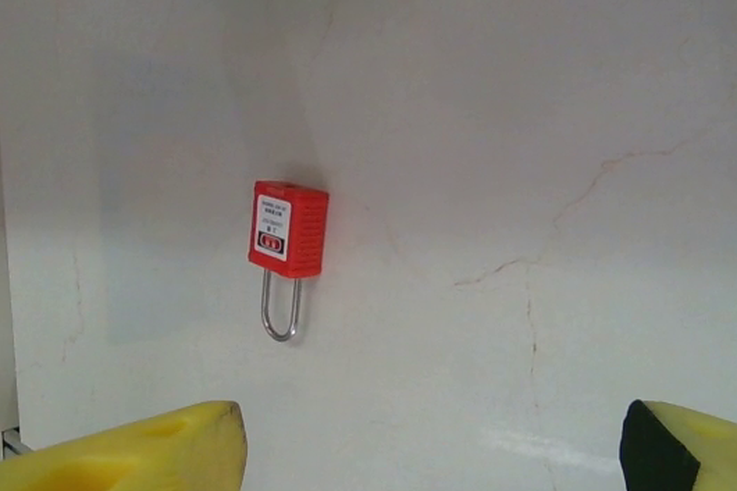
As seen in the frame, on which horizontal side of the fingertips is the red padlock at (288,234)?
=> left
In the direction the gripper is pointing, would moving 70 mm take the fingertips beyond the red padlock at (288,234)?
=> No.
